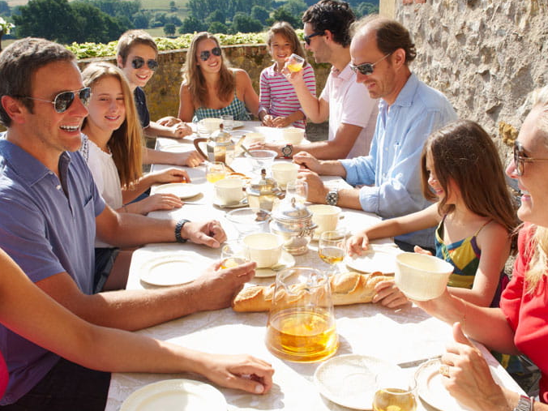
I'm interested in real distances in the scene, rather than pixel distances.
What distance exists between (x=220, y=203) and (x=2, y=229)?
4.24ft

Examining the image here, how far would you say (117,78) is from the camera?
3.57m

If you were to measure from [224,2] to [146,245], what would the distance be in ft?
77.5

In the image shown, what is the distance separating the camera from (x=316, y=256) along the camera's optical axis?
2319 millimetres

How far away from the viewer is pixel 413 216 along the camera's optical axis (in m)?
2.69

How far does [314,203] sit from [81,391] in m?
1.58

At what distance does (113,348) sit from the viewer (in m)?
1.60

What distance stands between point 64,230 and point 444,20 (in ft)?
13.7

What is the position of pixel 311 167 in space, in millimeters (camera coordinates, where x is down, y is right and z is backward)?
(-260, 254, -3634)

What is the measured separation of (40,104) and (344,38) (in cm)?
320

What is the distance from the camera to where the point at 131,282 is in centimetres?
207

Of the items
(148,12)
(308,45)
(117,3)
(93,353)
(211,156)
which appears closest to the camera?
(93,353)

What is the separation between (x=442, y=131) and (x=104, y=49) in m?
7.01

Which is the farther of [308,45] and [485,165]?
[308,45]

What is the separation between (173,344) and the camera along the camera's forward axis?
5.21 ft

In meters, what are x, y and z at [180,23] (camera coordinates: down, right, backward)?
(-11.90, -6.12, -34.14)

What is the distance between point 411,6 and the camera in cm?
575

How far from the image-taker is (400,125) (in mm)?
3417

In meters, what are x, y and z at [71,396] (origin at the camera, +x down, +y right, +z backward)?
(0.74, -0.79, -2.02)

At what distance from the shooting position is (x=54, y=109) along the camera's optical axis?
230cm

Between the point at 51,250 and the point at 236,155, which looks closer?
the point at 51,250

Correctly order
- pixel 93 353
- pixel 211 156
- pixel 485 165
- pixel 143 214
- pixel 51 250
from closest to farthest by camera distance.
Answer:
1. pixel 93 353
2. pixel 51 250
3. pixel 485 165
4. pixel 143 214
5. pixel 211 156

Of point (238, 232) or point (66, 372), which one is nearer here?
point (66, 372)
